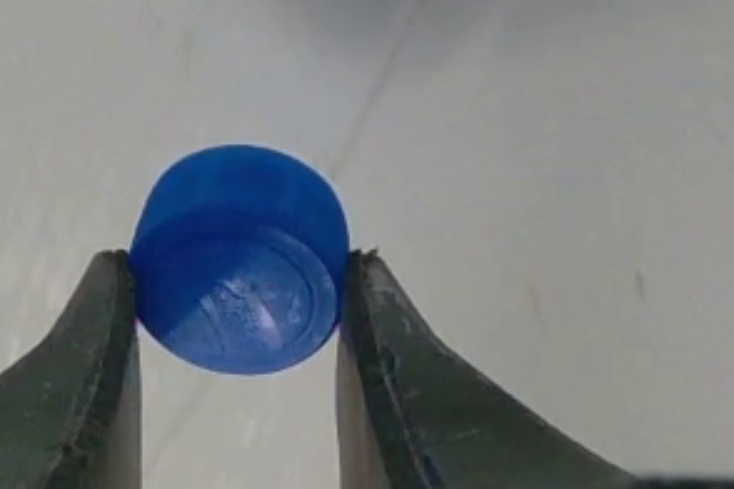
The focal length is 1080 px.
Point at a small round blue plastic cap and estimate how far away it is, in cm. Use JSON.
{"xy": [238, 243], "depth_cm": 13.3}
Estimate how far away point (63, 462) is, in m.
0.080
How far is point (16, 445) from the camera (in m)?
0.084
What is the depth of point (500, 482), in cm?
7.4
